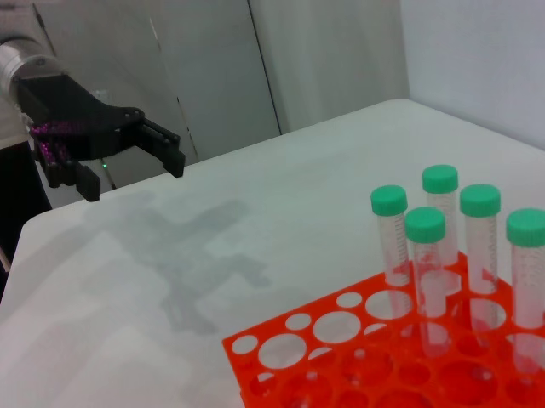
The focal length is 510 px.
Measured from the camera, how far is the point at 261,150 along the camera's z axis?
782 mm

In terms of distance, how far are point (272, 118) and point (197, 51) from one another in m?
0.41

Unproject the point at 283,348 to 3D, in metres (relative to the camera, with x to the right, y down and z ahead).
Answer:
(0.004, 0.111, 0.398)

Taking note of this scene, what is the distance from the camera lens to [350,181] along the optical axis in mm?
630

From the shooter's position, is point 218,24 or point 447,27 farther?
point 218,24

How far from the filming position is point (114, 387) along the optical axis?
0.40 m

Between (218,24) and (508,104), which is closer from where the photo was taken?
(508,104)

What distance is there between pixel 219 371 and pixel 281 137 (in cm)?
48.3

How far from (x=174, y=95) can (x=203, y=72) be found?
149mm

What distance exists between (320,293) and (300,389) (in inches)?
5.84

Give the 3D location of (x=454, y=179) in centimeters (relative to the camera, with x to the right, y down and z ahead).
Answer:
(10.8, -1.6, 31.9)

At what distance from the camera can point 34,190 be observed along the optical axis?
4.781ft

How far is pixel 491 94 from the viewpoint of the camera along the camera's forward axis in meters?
0.66

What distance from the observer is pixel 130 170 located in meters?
2.11

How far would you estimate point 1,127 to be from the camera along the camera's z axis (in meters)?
1.31

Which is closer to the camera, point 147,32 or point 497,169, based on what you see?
point 497,169

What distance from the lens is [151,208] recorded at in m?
0.68
